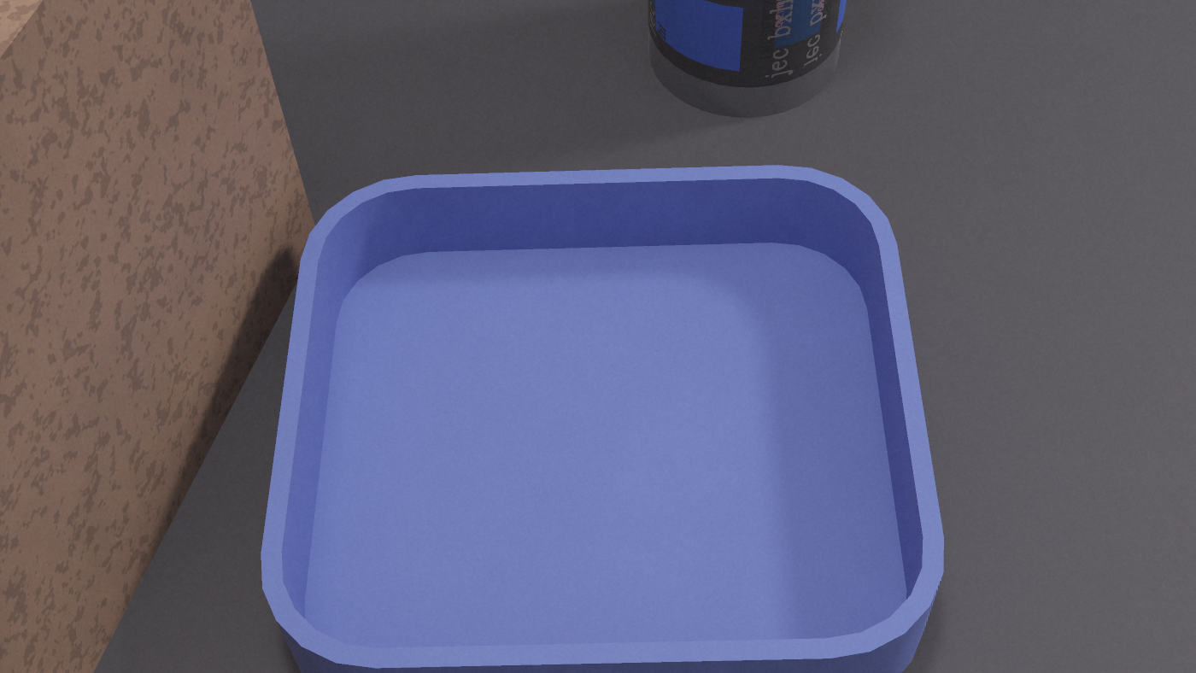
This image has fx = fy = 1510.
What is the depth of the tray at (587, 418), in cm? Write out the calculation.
True size ~ 18.0 cm
Endpoints: (279, 418), (924, 418)
Size in the image = 924 - 279 = 645 px
Distance from the camera = focal length * true size / size in the image = 1510 * 18.0 / 645 = 42.1 cm
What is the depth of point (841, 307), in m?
0.48
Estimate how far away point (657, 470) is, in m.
0.45
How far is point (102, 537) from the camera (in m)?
0.41
